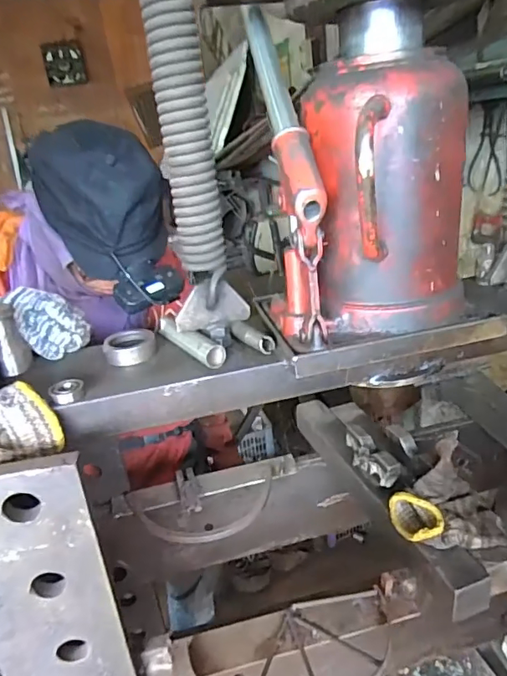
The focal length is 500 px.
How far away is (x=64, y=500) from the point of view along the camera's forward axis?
436 millimetres

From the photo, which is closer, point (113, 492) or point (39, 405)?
point (39, 405)

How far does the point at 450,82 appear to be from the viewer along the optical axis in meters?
0.464

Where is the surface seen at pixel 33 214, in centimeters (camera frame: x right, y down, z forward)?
(-31.7, -17.7, 71.3)

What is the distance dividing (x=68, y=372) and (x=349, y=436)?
1.347 feet

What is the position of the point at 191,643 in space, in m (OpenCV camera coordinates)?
(-0.068, 0.332, 0.538)

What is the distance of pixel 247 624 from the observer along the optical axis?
559mm

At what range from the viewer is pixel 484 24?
3.245ft

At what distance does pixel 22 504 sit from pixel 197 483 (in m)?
0.380

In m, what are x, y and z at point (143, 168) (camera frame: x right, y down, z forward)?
(-0.150, -0.231, 0.677)

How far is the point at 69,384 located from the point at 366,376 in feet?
1.063

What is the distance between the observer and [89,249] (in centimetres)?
68.1

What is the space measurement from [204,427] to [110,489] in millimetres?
345

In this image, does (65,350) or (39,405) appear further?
(65,350)

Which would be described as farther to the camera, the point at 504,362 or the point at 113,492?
the point at 504,362

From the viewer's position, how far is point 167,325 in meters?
0.608

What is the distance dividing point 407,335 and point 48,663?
1.642 ft

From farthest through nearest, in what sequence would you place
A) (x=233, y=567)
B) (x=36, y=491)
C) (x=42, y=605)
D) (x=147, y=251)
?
(x=233, y=567) → (x=147, y=251) → (x=42, y=605) → (x=36, y=491)

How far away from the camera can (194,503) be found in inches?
29.94

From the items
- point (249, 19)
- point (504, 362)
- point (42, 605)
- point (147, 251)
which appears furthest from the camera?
point (504, 362)

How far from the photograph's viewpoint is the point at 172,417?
52.1 cm

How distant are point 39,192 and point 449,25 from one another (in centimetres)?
91.8

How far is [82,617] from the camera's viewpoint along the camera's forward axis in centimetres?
49.6
